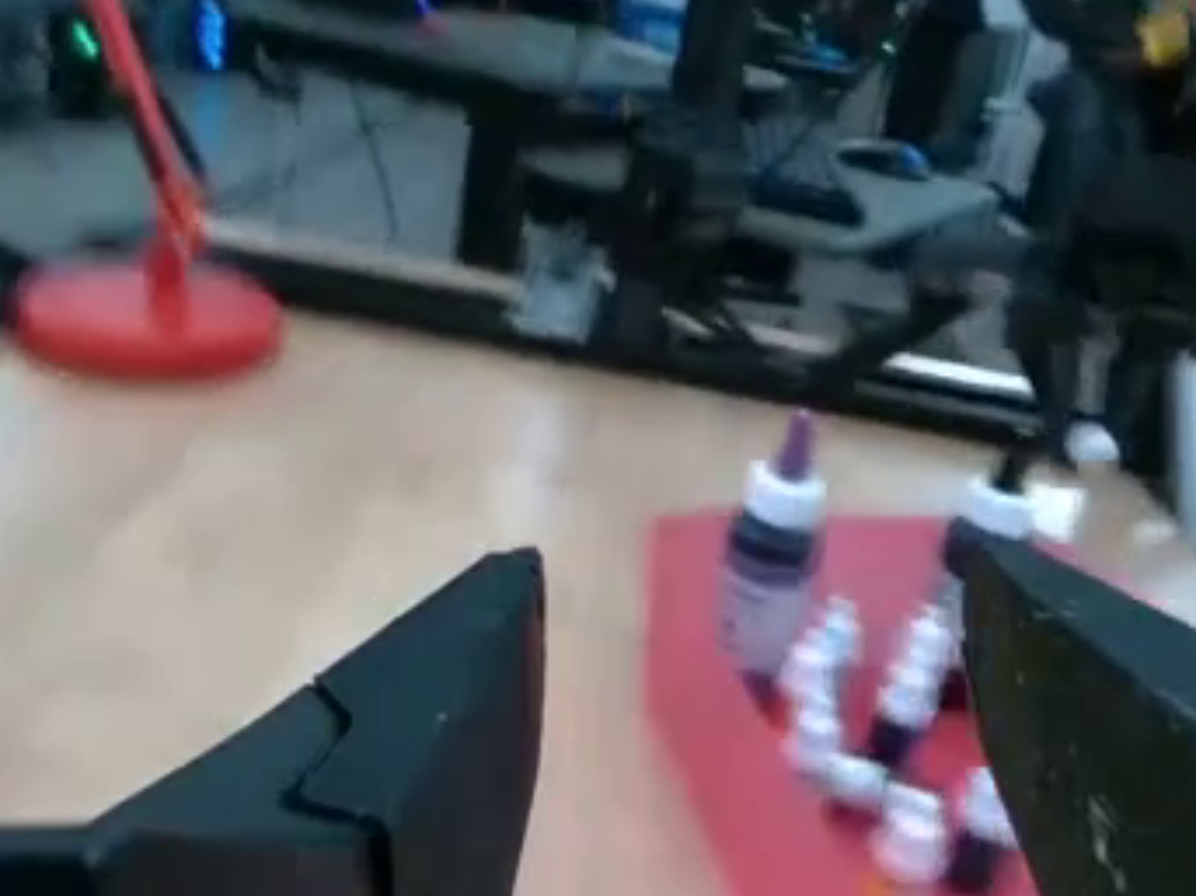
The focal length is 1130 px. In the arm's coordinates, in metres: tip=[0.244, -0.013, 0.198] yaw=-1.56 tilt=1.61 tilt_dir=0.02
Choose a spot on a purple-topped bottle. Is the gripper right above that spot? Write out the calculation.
Purple-topped bottle: pixel (772, 545)
Going straight down, the gripper lands: below the picture
Offset right in the picture: about 0.063 m
Offset up in the picture: about 0.278 m
Picture right, in the arm's axes = (cos(yaw), sin(yaw)) = (cos(-1.56), sin(-1.56)) = (0.011, -1.000)
Picture up, in the arm's axes = (-sin(yaw), cos(yaw)) = (1.000, 0.011)
Move = offset right * picture right + offset up * picture up = 0.063 * (0.011, -1.000) + 0.278 * (1.000, 0.011) = (0.279, -0.060) m
Goal = tip + move = (0.244, -0.013) + (0.279, -0.060) = (0.523, -0.073) m
Distance to move = sqrt(0.279^2 + (-0.060)^2) = 0.285 m
Lined up (within 0.02 m)? 0.285 >= 0.02, so no
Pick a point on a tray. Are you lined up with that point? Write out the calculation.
Tray: pixel (720, 751)
Going straight down, the gripper lands: below the picture
Offset right in the picture: about 0.048 m
Offset up in the picture: about 0.215 m
Picture right, in the arm's axes = (cos(yaw), sin(yaw)) = (cos(-1.56), sin(-1.56)) = (0.011, -1.000)
Picture up, in the arm's axes = (-sin(yaw), cos(yaw)) = (1.000, 0.011)
Move = offset right * picture right + offset up * picture up = 0.048 * (0.011, -1.000) + 0.215 * (1.000, 0.011) = (0.216, -0.046) m
Goal = tip + move = (0.244, -0.013) + (0.216, -0.046) = (0.460, -0.059) m
Distance to move = sqrt(0.216^2 + (-0.046)^2) = 0.221 m
Lined up (within 0.02 m)? 0.221 >= 0.02, so no
